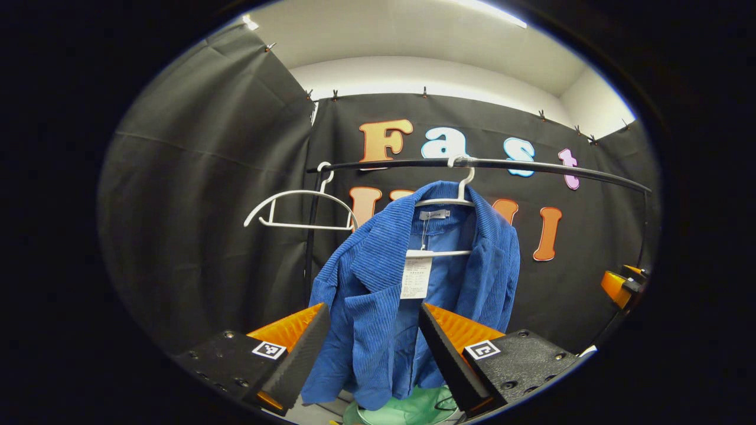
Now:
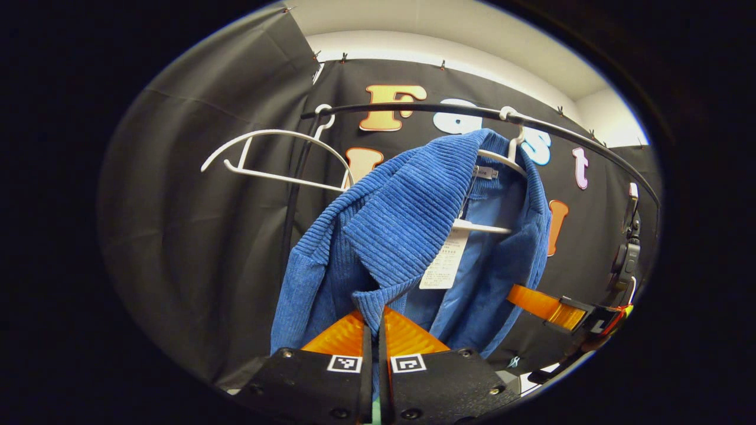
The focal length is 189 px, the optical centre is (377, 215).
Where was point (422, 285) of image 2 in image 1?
[401, 296]
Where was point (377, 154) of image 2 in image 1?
[375, 191]
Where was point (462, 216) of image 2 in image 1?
[424, 248]
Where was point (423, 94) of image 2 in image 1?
[409, 128]
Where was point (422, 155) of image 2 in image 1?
[381, 218]
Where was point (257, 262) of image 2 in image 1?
[282, 290]
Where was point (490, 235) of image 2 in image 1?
[453, 257]
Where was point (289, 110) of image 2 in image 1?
[294, 154]
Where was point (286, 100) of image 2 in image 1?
[291, 145]
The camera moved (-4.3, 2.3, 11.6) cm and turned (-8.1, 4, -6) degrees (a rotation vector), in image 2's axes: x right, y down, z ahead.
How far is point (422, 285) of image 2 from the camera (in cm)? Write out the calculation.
In image 1: (401, 296)
Lens distortion: too large to triangulate
Estimated depth: about 18.8 cm
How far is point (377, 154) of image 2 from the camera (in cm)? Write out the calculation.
In image 1: (375, 191)
Lens distortion: too large to triangulate
Estimated depth: about 74.4 cm
